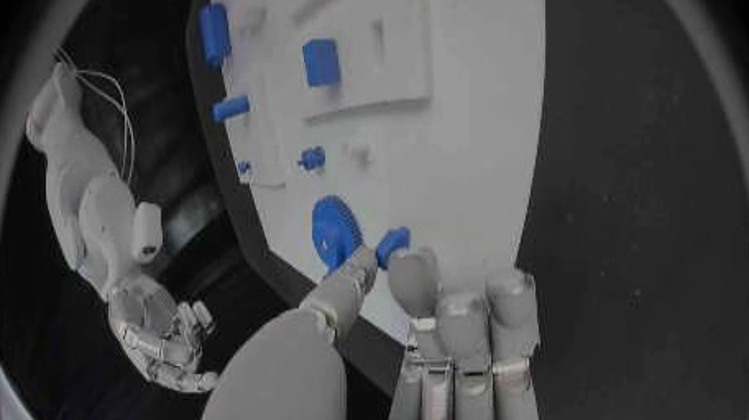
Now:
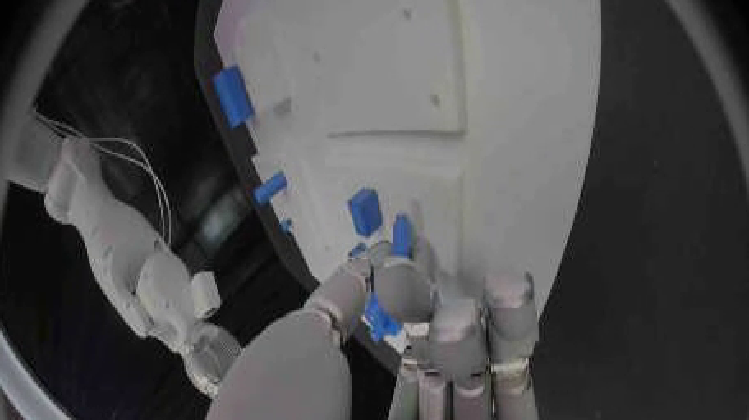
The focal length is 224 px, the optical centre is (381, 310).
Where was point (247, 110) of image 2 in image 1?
[224, 46]
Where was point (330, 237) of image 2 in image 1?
[286, 166]
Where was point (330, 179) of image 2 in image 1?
[291, 74]
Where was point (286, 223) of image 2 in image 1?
[243, 167]
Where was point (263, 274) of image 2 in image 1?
[228, 283]
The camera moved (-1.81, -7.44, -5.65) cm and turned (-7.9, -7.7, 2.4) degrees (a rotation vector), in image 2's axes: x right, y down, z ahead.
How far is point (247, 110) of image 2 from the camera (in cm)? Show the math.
Match in image 1: (224, 46)
Lens distortion: too large to triangulate
Depth by eye ≈ 20.0 cm
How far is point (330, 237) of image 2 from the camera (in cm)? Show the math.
Match in image 1: (286, 166)
Lens distortion: too large to triangulate
Depth by eye ≈ 25.2 cm
